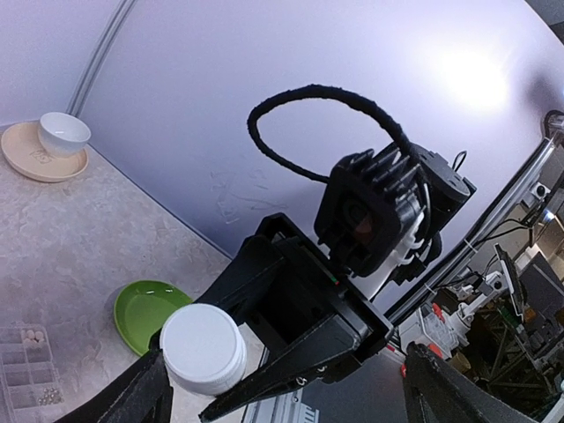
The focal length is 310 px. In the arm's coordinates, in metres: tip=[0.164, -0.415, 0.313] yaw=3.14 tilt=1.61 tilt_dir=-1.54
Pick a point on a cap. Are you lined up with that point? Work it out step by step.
Cap: at (204, 346)
Spot straight below the gripper: (235, 407)
Gap right in the picture ≈ -0.026 m
Gap up in the picture ≈ 0.003 m
Picture right, in the arm's axes = (cos(yaw), sin(yaw)) = (cos(3.14), sin(3.14)) = (-1.000, 0.002)
Picture up, in the arm's axes = (-sin(yaw), cos(yaw)) = (-0.002, -1.000)
Move = gap right × picture right + gap up × picture up = -0.026 × (-1.000, 0.002) + 0.003 × (-0.002, -1.000) = (0.026, -0.003) m
Goal = tip + move = (0.164, -0.415) + (0.026, -0.003) = (0.190, -0.418) m
Length of the move = √(0.026² + (-0.003)²) = 0.026 m
Lined up (within 0.02 m)? 0.026 ≥ 0.02, so no
